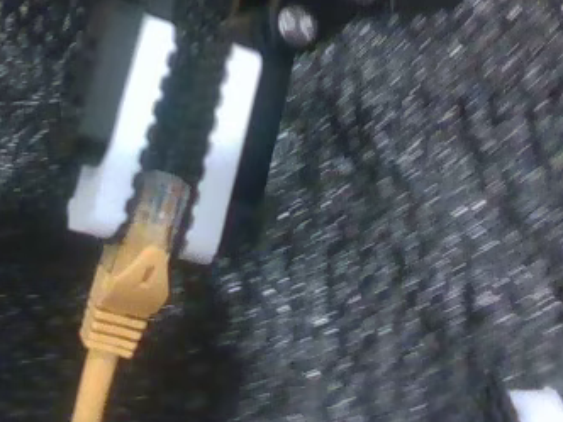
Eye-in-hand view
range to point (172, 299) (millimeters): 449
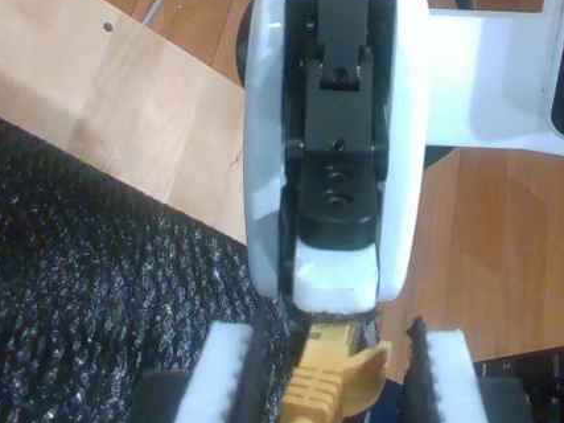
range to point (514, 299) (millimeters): 2184
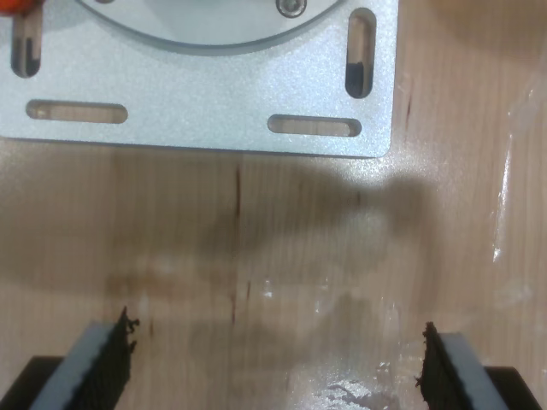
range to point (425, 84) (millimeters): 186
